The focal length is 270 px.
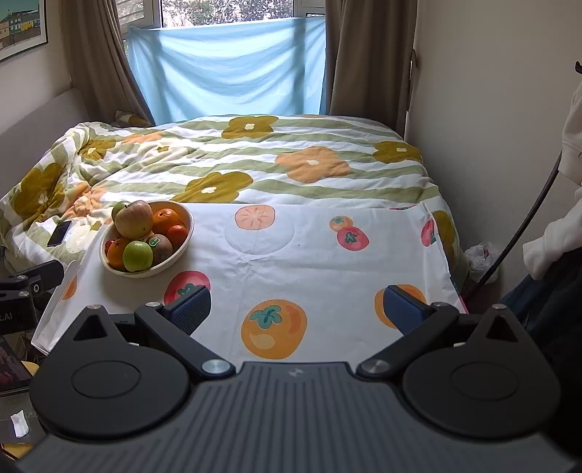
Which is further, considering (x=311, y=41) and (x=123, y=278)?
(x=311, y=41)

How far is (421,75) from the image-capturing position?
1.193 m

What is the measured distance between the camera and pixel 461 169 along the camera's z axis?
977mm

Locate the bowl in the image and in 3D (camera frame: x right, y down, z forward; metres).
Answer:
(184, 238), at (-0.193, 0.026, 0.449)

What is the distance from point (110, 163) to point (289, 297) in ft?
3.817

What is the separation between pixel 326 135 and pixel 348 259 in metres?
0.893

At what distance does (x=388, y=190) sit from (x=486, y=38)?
2.406 ft

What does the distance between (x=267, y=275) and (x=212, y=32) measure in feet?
5.205

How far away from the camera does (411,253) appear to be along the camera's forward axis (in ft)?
1.514

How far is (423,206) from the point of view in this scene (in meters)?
0.525

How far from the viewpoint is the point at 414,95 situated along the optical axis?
4.317 ft

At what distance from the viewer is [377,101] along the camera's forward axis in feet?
4.819

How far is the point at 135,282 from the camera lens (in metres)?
0.402

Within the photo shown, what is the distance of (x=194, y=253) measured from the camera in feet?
1.510

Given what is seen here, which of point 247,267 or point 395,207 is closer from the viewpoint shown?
point 247,267

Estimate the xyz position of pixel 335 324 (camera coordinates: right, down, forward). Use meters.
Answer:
(0.059, 0.143, 0.363)

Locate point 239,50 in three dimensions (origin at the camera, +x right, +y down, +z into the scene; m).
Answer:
(-0.334, -1.058, 1.393)

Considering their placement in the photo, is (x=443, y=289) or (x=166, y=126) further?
(x=166, y=126)
